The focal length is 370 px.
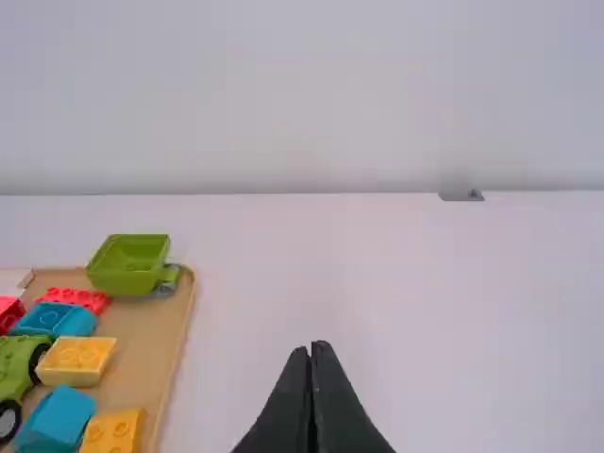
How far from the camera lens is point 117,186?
1.905ft

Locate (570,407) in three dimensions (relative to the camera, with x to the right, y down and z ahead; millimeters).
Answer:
(201, 136, 281)

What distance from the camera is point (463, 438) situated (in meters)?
0.261

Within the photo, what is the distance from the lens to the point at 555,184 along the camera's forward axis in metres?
0.602

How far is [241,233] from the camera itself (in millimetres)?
472

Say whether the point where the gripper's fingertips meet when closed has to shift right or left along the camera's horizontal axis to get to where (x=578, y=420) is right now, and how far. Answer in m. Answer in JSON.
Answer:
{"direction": "right", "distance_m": 0.201}

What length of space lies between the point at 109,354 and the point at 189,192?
34.1cm

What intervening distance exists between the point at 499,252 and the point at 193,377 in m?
0.368

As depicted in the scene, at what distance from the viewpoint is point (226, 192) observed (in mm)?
593

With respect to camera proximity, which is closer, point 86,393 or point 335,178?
point 86,393

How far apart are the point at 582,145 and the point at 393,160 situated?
0.296 meters

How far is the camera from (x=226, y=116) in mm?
529

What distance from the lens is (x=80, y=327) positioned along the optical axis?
0.321 metres

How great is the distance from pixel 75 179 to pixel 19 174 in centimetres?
8.3

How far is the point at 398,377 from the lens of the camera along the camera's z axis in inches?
11.88

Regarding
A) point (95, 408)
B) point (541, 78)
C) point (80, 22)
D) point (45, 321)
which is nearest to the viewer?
point (95, 408)

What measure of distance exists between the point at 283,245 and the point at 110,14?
14.11 inches

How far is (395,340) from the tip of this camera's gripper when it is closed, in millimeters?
260

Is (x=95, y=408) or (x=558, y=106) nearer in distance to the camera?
(x=95, y=408)

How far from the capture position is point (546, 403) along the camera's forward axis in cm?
28.4

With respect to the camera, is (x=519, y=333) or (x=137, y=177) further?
(x=137, y=177)

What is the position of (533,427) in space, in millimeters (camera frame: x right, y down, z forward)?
(164, 145, 267)

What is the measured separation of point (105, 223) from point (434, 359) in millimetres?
437

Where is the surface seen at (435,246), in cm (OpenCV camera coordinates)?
(15.5, 2.1, 45.5)

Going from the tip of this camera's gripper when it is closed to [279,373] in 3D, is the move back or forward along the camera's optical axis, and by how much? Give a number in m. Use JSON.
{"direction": "forward", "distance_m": 0.209}

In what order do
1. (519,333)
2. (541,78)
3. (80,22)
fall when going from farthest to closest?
(541,78), (80,22), (519,333)

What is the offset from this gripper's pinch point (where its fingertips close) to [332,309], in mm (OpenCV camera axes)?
(22, 44, 270)
